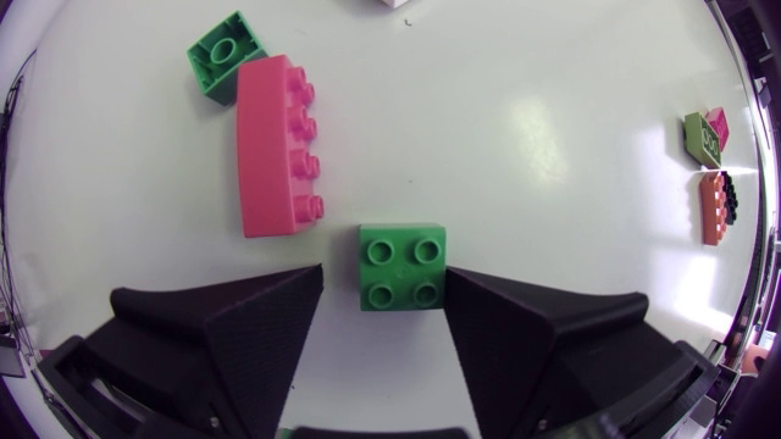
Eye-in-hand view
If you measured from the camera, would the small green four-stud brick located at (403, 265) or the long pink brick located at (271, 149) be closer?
I'd say the long pink brick.
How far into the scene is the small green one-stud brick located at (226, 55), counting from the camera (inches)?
Approximately 4.0 inches.
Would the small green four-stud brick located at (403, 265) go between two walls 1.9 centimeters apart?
No.
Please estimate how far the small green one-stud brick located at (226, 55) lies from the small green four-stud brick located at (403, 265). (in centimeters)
It's about 12.2 centimeters.
